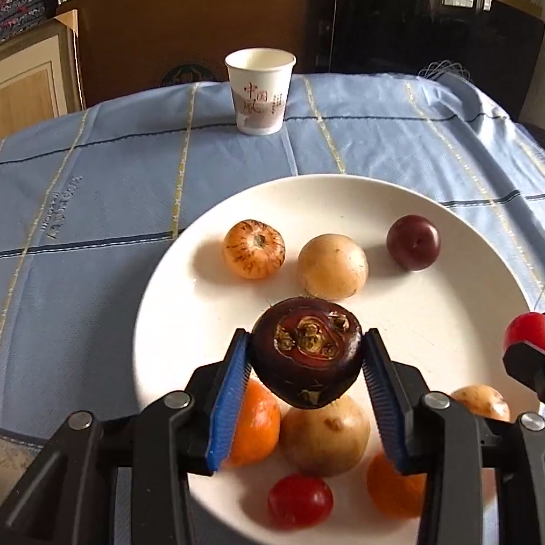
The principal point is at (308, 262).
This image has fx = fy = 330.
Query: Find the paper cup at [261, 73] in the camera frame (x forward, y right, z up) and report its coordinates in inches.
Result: 11.1, -1.7, 6.9
